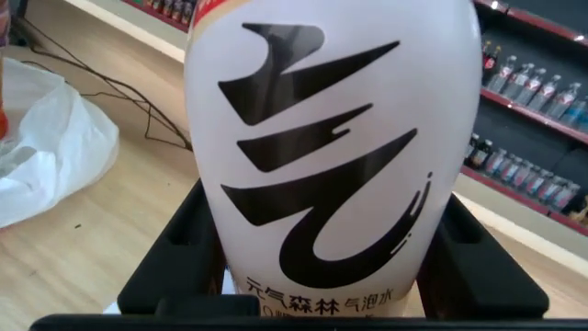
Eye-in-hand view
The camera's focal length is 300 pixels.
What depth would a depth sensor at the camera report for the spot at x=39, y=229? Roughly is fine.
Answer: Depth: 12 in.
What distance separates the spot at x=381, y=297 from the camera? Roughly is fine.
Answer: Close to 3 in.
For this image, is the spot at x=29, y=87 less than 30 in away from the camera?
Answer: Yes
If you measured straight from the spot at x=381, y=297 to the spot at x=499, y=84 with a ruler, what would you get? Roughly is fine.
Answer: ~63 in
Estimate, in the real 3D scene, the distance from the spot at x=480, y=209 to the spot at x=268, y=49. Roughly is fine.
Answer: roughly 16 in
